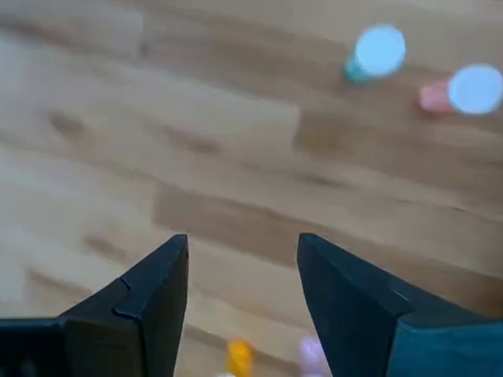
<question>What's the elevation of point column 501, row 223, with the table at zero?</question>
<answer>0.0 cm.</answer>
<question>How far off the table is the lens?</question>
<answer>28.6 cm.</answer>
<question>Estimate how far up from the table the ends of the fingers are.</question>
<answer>18.2 cm.</answer>
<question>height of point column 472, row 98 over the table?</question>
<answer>6.2 cm.</answer>
